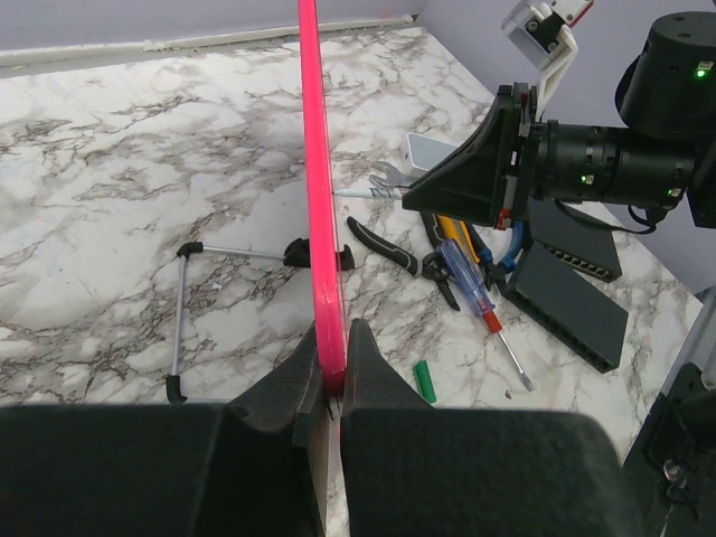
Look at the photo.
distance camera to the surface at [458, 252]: 50.9 cm
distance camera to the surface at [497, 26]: 79.3 cm
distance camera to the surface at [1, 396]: 30.4 cm
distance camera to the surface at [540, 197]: 33.7 cm
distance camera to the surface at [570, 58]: 28.5 cm
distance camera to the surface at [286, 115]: 56.6 cm
